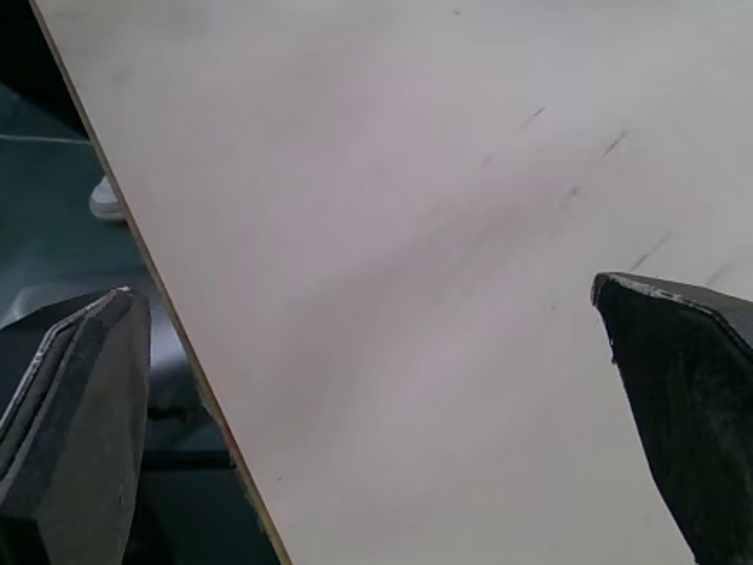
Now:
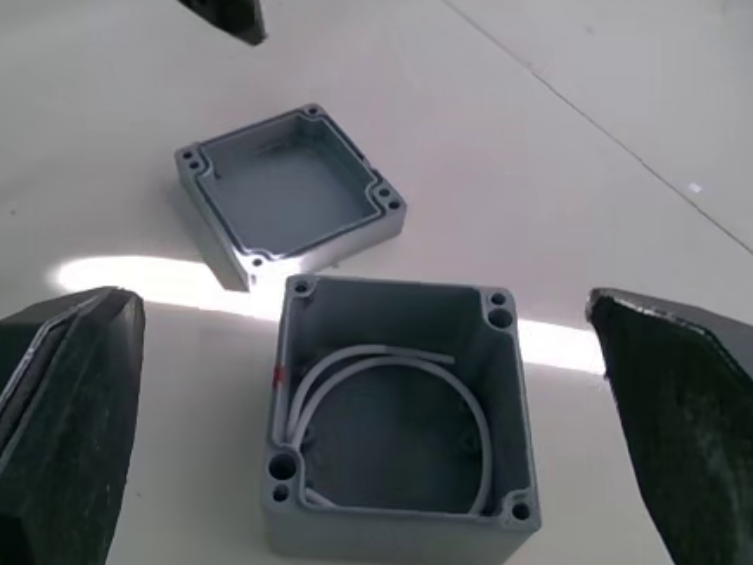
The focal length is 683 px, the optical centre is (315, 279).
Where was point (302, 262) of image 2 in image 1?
out of view
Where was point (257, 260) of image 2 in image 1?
out of view
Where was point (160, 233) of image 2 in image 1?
out of view
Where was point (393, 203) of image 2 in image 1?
out of view
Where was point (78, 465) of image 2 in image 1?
on the gripper
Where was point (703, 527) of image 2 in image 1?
on the gripper
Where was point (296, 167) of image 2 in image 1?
out of view
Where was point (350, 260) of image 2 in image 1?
out of view
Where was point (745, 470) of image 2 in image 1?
on the gripper
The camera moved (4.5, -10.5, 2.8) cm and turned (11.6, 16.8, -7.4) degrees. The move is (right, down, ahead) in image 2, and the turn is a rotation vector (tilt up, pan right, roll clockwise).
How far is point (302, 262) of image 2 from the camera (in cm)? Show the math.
Match in image 1: out of view, so can't triangulate
Depth: about 26.4 cm
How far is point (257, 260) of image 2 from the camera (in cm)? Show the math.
Match in image 1: out of view, so can't triangulate
Depth: about 26.3 cm
